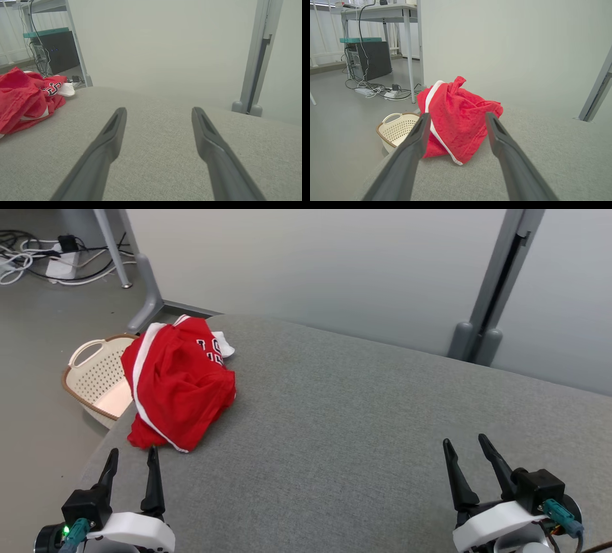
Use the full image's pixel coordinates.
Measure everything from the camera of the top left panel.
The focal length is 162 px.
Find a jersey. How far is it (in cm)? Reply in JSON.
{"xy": [12, 103], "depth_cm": 32.8}
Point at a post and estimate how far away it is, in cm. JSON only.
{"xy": [257, 48], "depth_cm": 56.7}
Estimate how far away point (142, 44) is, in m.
0.811
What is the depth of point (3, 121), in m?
0.327
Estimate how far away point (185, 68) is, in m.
0.741
